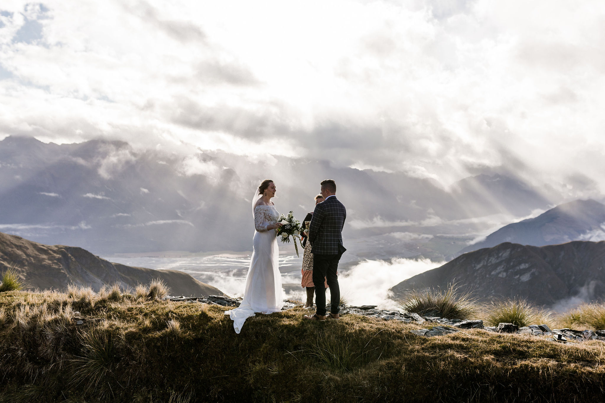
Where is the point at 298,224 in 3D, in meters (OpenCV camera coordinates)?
(-0.11, 0.68, 10.24)

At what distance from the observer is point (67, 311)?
9703 mm

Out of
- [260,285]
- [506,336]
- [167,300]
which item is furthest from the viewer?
[167,300]

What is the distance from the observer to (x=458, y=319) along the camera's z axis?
12445 millimetres

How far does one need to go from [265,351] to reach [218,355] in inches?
45.7

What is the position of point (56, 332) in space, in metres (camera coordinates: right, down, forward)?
(-6.46, 3.43, 9.05)

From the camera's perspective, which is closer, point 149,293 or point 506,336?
point 506,336

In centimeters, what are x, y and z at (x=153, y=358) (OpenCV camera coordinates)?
(-352, 371, 816)

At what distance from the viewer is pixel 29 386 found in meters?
8.37

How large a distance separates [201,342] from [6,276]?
40.6ft

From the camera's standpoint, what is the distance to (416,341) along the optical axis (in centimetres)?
762

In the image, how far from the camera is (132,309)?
1020 centimetres

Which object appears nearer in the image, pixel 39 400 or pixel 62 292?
pixel 39 400

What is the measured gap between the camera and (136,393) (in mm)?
7801

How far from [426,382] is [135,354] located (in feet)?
21.5

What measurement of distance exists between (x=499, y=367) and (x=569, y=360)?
4.40 ft

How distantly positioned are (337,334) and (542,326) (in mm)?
6803

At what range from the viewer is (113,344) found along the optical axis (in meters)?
8.48

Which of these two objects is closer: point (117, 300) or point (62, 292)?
point (117, 300)

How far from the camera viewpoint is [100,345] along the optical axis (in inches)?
333

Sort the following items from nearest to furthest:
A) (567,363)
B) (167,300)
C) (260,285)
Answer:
1. (567,363)
2. (260,285)
3. (167,300)

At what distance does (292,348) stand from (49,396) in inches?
232

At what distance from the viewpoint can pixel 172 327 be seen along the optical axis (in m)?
8.66
